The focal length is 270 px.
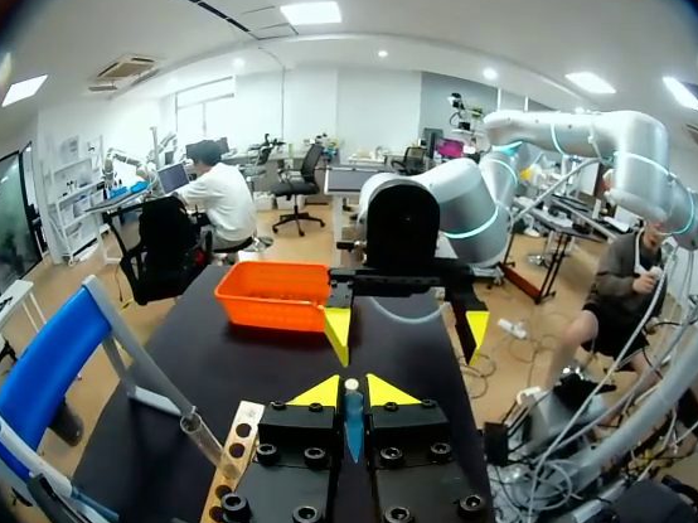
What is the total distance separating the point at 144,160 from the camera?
195.2cm

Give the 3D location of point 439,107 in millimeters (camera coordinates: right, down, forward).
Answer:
(1716, -3003, 4360)

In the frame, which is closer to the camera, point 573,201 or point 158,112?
point 573,201

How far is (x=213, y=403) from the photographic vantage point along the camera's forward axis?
1.222ft

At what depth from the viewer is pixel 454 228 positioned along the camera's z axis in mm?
371

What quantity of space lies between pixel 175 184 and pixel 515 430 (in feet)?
9.029

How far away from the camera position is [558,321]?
1.686m

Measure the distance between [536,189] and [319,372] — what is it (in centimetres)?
447.5

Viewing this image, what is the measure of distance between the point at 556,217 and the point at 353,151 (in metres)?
3.864

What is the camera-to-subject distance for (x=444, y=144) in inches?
178.13

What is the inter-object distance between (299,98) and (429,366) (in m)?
5.223

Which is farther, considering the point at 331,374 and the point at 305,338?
the point at 305,338

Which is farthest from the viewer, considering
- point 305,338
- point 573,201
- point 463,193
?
point 573,201

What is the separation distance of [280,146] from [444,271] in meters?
4.579

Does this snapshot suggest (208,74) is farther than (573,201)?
Yes

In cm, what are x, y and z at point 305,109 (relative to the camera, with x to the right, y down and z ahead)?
(-82.4, -290.7, 445.1)

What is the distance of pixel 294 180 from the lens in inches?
122.15

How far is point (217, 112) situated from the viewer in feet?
14.660

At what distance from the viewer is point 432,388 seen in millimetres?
427

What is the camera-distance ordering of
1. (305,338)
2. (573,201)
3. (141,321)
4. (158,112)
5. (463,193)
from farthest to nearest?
1. (158,112)
2. (573,201)
3. (141,321)
4. (305,338)
5. (463,193)

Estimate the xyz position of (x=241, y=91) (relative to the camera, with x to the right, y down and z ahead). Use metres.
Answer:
(-2.147, -3.444, 4.260)

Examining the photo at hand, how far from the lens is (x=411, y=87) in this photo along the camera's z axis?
4.201 m

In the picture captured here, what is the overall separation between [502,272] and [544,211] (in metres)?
0.715
